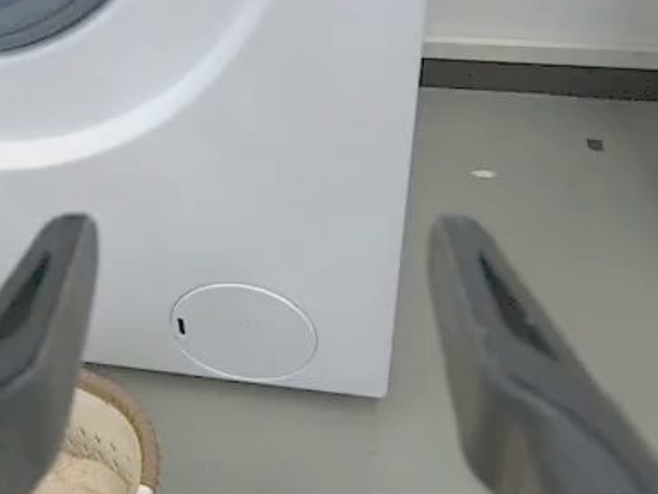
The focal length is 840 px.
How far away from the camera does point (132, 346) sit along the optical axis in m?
0.667

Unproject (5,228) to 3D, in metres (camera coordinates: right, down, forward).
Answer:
(-0.236, -0.014, 0.593)

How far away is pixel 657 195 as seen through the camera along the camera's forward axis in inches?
36.17

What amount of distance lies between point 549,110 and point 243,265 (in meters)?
0.578

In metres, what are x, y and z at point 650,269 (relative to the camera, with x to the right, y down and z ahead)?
(0.303, 0.020, 0.836)

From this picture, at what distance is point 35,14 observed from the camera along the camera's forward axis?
49.2 centimetres

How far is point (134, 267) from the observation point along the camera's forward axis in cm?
60.5

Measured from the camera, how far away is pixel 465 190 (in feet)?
3.003

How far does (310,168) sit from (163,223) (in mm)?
117

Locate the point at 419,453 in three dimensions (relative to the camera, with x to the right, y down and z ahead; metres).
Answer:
(0.068, 0.160, 0.678)

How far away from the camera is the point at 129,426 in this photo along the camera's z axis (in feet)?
1.682

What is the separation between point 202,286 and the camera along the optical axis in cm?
61.2

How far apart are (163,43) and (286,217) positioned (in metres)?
0.140

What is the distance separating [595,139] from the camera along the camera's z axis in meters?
0.994

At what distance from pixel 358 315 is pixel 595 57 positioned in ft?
1.818

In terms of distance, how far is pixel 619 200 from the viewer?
910 millimetres
